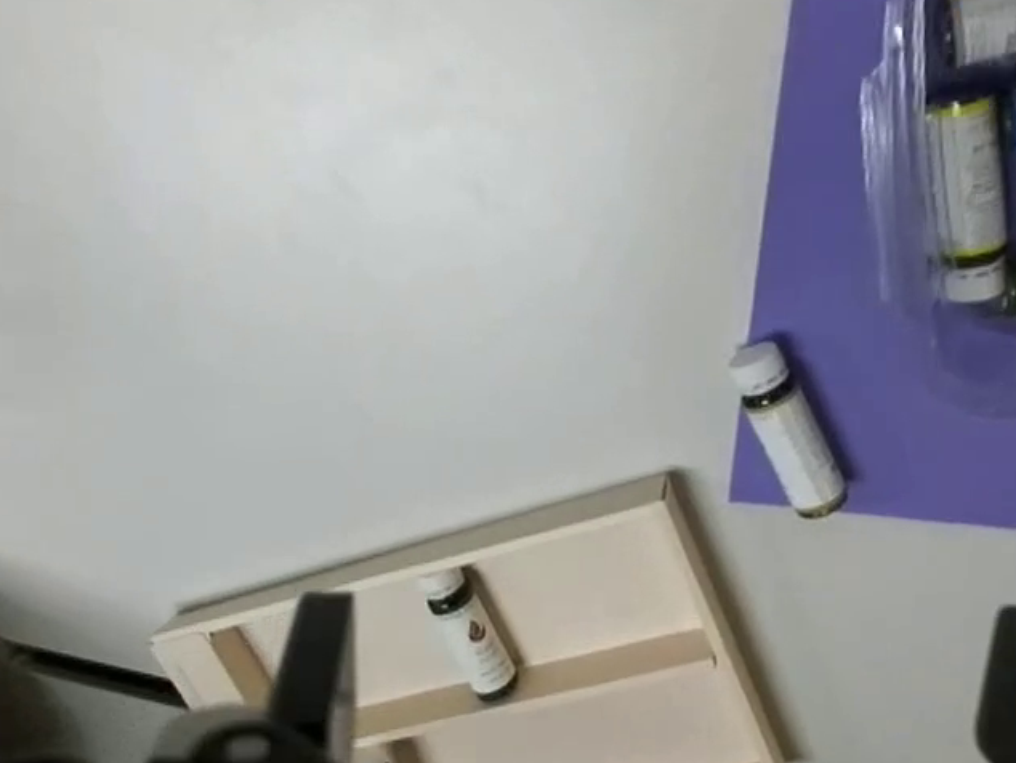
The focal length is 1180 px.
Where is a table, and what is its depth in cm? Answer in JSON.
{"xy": [260, 327], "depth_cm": 54.3}
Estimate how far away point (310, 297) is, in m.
0.53
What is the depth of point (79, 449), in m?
0.60
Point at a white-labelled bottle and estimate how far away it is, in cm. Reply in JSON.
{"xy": [473, 637], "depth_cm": 57.9}
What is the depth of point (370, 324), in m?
0.53
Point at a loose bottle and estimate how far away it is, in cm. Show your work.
Position in the image: (792, 431)
Opposite edges: (744, 345), (829, 512)
Span in pixels = sqrt((829 - 744)^2 + (512 - 345)^2) = 187 px
True span: about 8.2 cm
Distance = focal length * true span / span in pixels = 1180 * 8.2 / 187 = 51.7 cm
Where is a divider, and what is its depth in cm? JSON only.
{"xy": [609, 675], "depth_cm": 58.1}
